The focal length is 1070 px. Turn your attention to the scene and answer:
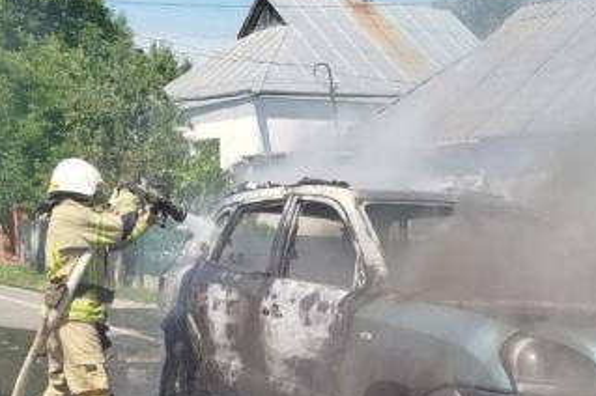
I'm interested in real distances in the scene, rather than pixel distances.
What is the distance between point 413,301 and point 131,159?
50.5 ft

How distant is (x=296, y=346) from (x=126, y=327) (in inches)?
365

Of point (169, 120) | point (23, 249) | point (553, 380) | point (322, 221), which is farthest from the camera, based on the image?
point (23, 249)

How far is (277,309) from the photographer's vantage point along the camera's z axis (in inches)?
226

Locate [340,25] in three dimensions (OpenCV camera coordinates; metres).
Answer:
(1.40, -5.57, 34.71)

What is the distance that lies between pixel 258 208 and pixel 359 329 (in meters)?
1.65

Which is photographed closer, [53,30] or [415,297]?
[415,297]

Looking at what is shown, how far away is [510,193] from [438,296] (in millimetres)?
9713

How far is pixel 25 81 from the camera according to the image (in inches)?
1040

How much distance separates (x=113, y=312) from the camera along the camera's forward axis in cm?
1648

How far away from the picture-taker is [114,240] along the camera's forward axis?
6.54m

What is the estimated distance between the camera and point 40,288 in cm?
2247

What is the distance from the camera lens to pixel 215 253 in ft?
22.1

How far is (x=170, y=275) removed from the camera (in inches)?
288

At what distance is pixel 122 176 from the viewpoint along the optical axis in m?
19.9

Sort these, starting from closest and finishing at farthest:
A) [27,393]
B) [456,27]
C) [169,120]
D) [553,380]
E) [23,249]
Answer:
[553,380] < [27,393] < [169,120] < [23,249] < [456,27]

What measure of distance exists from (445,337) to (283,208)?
185 cm

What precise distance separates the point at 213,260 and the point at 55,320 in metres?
1.02

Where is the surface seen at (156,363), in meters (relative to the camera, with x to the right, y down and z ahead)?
(-1.47, 1.71, 11.10)

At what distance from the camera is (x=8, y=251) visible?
102 feet

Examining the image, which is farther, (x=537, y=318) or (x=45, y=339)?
(x=45, y=339)

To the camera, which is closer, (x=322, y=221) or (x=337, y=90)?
(x=322, y=221)

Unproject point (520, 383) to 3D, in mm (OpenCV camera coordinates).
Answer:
(901, 754, 4247)
